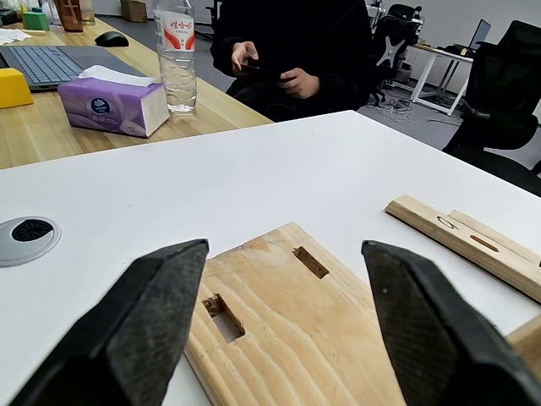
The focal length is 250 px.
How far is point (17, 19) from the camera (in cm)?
79.8
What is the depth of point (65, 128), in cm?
38.8
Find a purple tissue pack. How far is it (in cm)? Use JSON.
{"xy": [111, 105], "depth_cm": 37.2}
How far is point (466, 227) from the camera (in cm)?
31.5
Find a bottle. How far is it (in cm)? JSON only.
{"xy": [176, 51], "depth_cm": 43.6}
